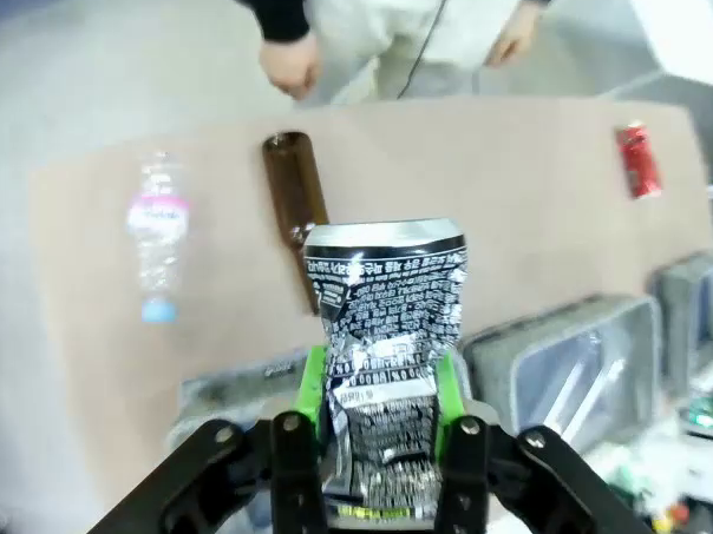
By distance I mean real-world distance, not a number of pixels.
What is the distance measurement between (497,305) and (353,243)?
0.456 metres

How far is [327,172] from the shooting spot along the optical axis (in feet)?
1.589

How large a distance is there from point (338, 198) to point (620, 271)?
474 mm

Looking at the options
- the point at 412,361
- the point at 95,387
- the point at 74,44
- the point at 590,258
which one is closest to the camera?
the point at 412,361

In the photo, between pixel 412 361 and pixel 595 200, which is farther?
pixel 595 200

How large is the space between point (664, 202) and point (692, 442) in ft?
1.796

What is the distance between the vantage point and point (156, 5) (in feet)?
4.207

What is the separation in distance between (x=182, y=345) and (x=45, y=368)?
1.100 m

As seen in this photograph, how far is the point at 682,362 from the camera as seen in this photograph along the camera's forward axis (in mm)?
552

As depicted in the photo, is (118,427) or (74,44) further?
(74,44)

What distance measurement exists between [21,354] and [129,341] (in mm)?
1113

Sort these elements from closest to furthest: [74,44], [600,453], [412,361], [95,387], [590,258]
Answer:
[412,361] → [95,387] → [600,453] → [590,258] → [74,44]

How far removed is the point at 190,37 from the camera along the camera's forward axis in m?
1.315

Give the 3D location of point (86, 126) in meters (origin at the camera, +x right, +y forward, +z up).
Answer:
(-0.916, 1.202, 0.482)

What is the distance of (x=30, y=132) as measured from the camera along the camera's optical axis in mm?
1140

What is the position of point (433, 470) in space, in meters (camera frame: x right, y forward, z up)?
(0.024, 0.119, -0.062)

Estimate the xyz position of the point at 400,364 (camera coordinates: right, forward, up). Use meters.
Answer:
(0.014, 0.130, -0.030)

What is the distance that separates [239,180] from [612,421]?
0.640m

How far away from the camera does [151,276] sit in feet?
1.347

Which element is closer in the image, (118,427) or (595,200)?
(118,427)

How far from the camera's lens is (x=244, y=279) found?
453mm

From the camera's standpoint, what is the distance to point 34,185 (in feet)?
1.269

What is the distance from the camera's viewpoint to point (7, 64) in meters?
1.108
